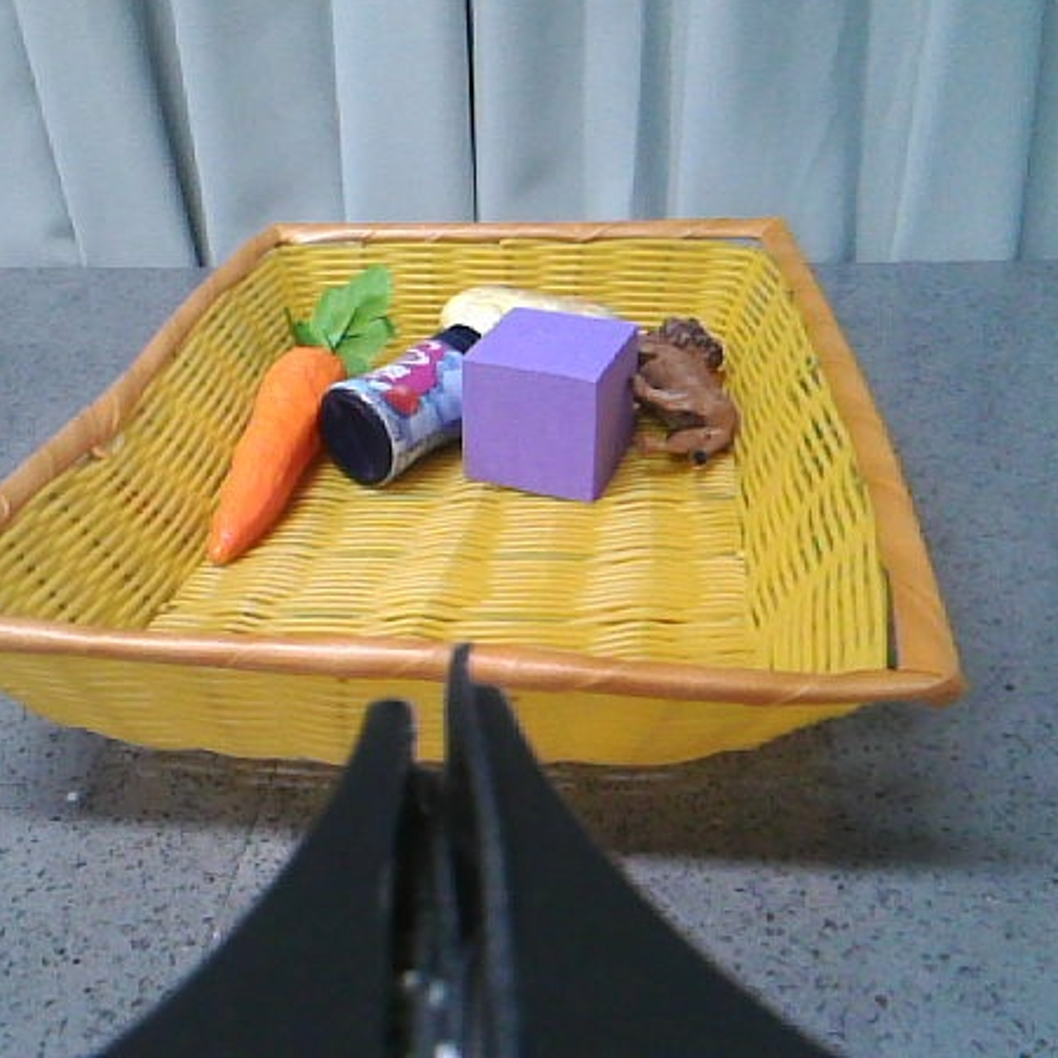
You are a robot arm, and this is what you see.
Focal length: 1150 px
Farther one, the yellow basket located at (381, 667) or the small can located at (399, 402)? the small can
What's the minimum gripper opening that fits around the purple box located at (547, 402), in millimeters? 77 mm
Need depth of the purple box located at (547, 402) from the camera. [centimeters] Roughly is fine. 47 cm
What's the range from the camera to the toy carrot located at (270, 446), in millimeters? 492 mm
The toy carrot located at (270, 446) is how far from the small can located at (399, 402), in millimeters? 58 mm
